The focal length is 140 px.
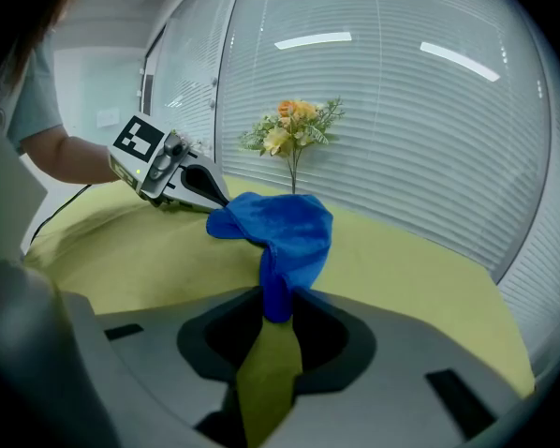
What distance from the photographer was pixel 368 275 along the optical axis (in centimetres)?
14.6

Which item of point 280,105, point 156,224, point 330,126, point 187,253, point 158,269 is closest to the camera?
point 158,269

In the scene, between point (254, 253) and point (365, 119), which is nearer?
point (254, 253)

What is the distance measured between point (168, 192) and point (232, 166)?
1.193ft

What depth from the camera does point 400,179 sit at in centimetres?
25.2

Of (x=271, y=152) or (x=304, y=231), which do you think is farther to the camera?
(x=271, y=152)

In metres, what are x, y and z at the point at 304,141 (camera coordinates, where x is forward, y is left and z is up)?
(0.276, -0.054, 0.177)

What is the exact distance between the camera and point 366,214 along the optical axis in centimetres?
32.0

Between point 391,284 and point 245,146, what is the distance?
0.416 m

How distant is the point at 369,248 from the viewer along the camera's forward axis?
0.629 ft

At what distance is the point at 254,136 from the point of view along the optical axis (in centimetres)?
32.7

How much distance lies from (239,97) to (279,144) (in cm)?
30.4

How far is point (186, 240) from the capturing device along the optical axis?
0.162 m

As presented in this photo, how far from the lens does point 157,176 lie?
15.6 centimetres

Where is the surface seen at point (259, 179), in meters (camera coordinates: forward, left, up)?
(0.448, 0.066, 0.146)

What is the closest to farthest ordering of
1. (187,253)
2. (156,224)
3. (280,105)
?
(187,253)
(156,224)
(280,105)

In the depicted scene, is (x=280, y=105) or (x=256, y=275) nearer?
(x=256, y=275)

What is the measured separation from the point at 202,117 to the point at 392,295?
78.6 cm

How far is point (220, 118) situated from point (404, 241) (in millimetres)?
675

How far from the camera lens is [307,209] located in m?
0.177

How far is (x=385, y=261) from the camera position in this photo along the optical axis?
0.169 meters

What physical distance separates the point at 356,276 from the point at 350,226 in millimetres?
127

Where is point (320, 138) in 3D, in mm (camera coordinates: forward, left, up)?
(216, -71, 148)
